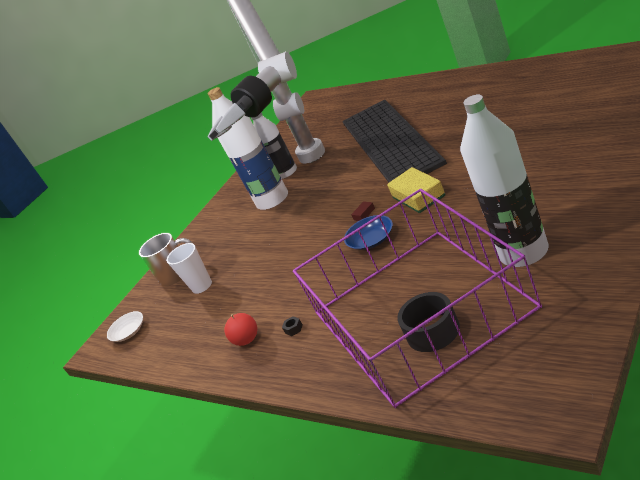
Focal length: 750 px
The range from the camera to the nut at pixel (292, 326) is 1.39 m.
The distance from the camera to the bowl at pixel (125, 327) is 1.65 m.
From the lens, the mug at pixel (161, 258) is about 1.69 m away.
